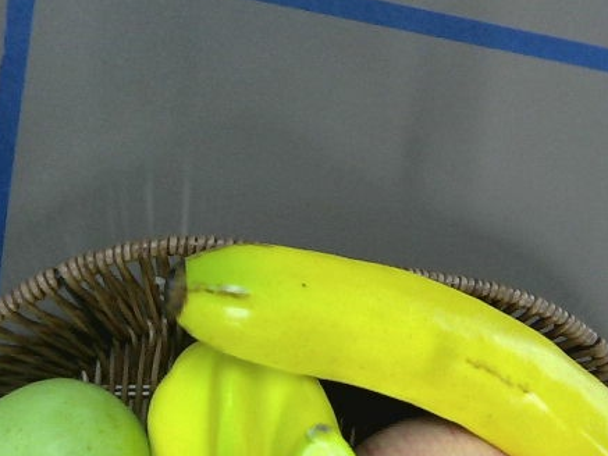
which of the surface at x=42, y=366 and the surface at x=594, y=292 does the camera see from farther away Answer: The surface at x=594, y=292
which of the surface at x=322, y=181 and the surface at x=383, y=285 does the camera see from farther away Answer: The surface at x=322, y=181
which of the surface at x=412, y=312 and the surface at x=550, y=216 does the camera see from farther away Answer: The surface at x=550, y=216
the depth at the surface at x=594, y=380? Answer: 9.1 inches
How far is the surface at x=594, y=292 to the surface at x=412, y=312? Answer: 5.5 inches
